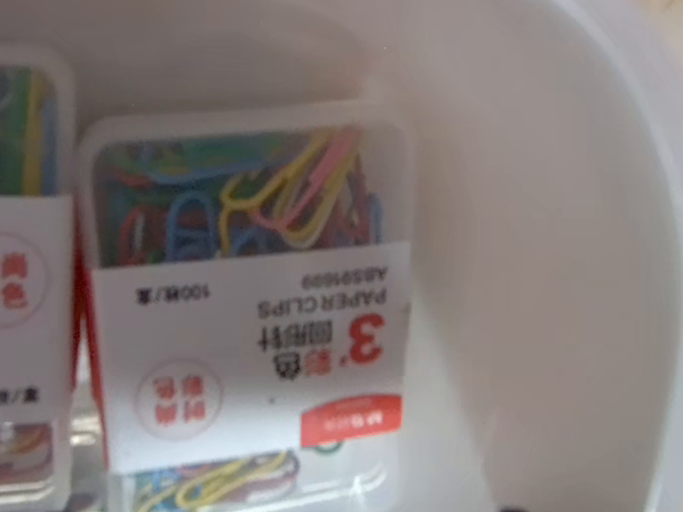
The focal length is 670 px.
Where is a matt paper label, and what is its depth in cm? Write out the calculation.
Position in the image: (247, 348)
Opposite edges: (99, 372), (404, 345)
Size in the image = √((404 − 99)² + (372 − 345)²) = 306 px
Real size ≈ 4.8 cm
Distance = focal length × real size ÷ size in the image = 670 × 4.8 ÷ 306 = 10.5 cm
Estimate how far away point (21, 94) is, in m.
0.092
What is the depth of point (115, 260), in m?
0.097
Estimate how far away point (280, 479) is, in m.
0.116
